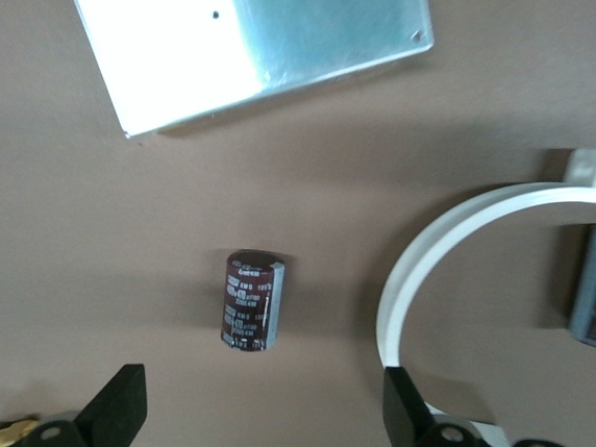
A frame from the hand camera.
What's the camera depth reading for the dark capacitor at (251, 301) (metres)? Close to 0.199 metres.
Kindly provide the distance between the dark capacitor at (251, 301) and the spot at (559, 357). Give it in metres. roughly 0.190 metres
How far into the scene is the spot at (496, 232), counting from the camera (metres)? 0.221 metres, roughly.
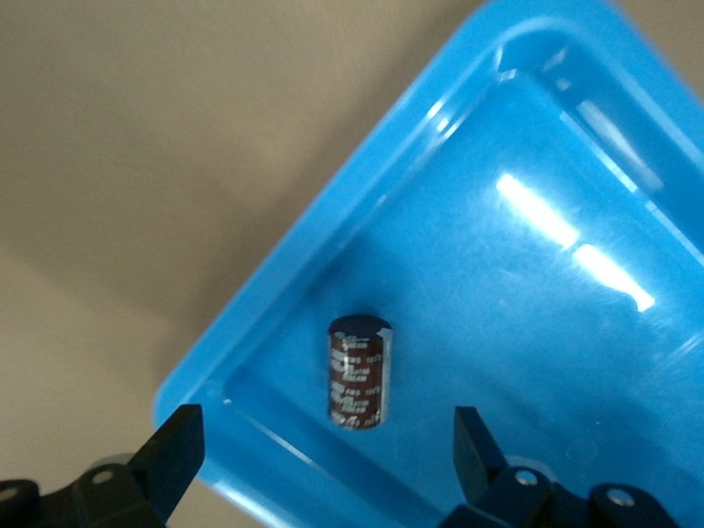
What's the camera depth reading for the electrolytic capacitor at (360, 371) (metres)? Close to 0.185 metres.
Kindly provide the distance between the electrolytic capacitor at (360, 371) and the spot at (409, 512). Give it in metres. roughly 0.115 metres
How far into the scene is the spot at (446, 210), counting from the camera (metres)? 0.189 metres, roughly.
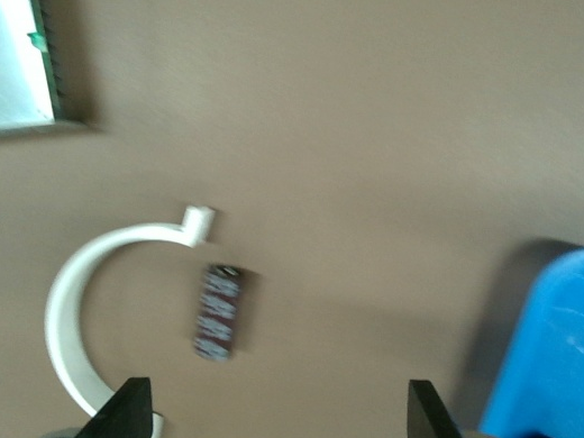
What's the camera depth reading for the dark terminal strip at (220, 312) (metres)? Close to 0.294 metres.
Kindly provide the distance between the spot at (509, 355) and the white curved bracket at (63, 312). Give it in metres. roughly 0.312 metres
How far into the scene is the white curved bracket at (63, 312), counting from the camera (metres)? 0.317 metres, roughly.
